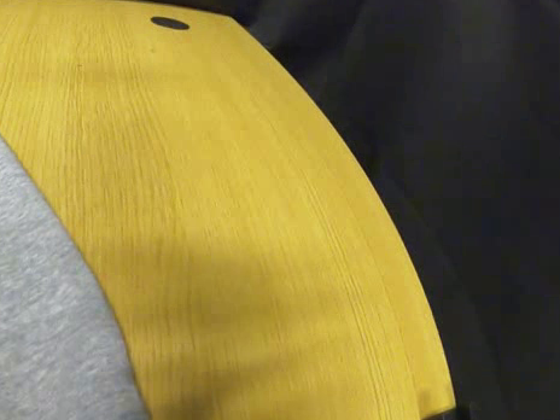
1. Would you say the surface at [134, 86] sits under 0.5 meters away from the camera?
yes
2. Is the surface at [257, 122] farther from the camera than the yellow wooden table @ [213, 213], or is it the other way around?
the surface at [257, 122]
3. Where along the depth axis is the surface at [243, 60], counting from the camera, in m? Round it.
roughly 0.47 meters
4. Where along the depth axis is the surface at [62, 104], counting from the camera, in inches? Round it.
roughly 11 inches
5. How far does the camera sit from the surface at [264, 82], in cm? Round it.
roughly 44 centimeters
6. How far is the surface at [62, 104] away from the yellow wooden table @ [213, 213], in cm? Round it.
roughly 16 centimeters
